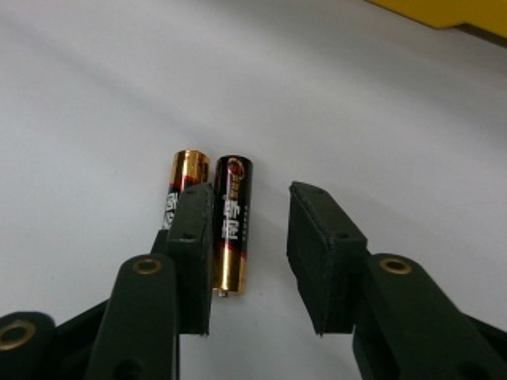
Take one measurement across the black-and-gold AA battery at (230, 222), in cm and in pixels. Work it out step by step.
Physical size ~ 4.9 cm
Opposite edges: (225, 295), (235, 156)
Size in the image = sqrt((235 - 225)**2 + (295 - 156)**2) = 139 px
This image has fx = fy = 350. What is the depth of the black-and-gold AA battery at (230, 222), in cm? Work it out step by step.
Depth = focal length * physical size / size in the image = 350 * 4.9 / 139 = 12.3 cm
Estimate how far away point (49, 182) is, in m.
0.14
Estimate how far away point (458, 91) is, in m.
0.15
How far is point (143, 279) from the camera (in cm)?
6.7
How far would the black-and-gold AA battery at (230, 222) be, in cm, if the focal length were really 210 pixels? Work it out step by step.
Depth = focal length * physical size / size in the image = 210 * 4.9 / 139 = 7.4 cm
